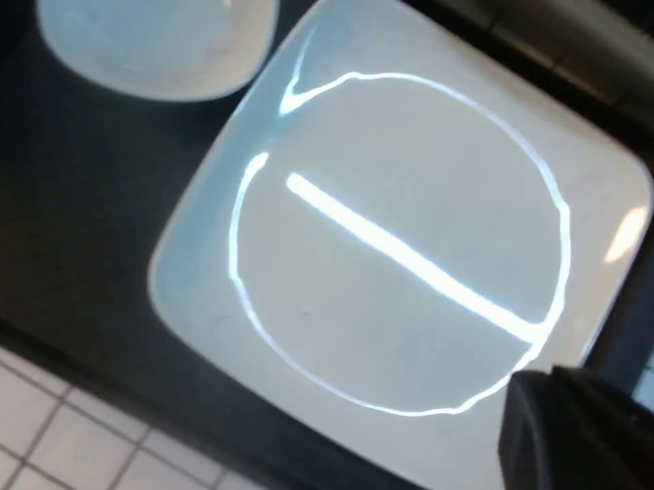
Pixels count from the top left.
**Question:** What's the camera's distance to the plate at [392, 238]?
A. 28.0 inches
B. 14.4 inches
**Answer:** B. 14.4 inches

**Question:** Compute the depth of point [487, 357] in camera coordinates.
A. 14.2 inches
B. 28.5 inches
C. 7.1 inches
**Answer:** A. 14.2 inches

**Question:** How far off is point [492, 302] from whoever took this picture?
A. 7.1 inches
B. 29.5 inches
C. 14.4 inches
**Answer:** C. 14.4 inches

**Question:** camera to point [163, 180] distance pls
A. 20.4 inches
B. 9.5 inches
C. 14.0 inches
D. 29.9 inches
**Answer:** C. 14.0 inches

